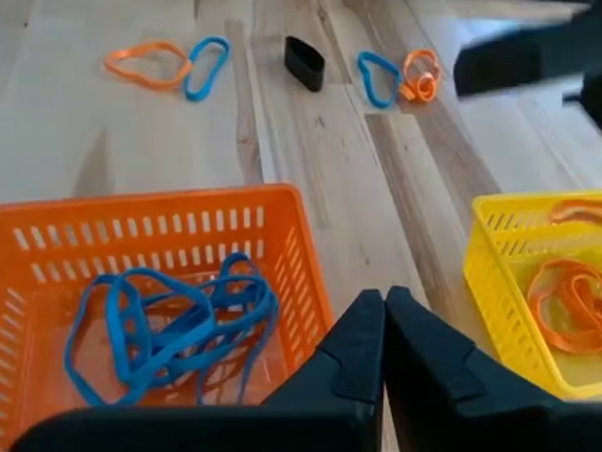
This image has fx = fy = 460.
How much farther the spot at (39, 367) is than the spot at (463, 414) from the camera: 6.8 inches.
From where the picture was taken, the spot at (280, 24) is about 17.3 inches away.
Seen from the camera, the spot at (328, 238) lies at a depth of 11.5 inches.
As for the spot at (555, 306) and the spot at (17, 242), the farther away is the spot at (555, 306).
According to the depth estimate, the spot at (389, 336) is 3.3 inches from the camera.
